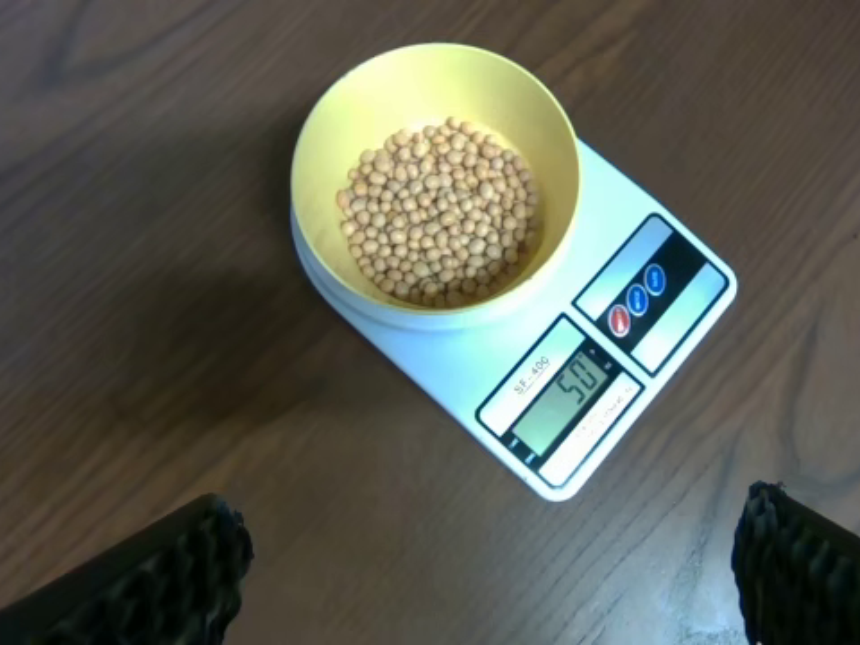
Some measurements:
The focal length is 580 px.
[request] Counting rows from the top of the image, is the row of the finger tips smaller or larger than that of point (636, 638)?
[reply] smaller
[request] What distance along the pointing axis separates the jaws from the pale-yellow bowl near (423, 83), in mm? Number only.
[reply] 219
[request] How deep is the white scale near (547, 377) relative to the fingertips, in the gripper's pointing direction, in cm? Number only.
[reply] 17.4
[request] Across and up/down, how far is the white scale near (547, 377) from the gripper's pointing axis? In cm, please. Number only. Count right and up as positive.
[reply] [2.6, -7.7]
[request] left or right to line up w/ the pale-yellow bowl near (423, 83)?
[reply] left
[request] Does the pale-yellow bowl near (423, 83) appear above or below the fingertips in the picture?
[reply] above
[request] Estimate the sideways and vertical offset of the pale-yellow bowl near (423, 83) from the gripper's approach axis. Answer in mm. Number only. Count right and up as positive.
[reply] [-33, 54]
